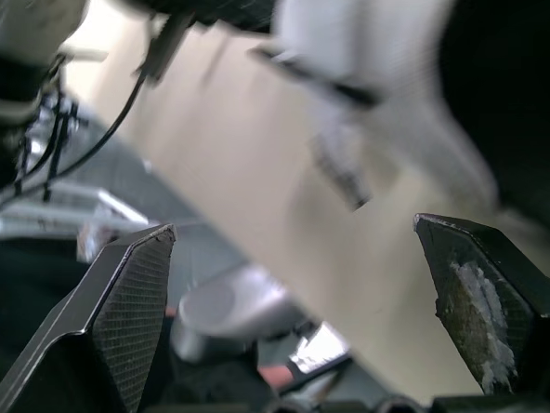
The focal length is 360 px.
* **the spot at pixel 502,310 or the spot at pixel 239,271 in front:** The spot at pixel 502,310
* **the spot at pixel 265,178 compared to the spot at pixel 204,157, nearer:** The spot at pixel 265,178
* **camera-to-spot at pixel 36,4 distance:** 7.8 inches
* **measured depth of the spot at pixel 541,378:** 2.4 inches
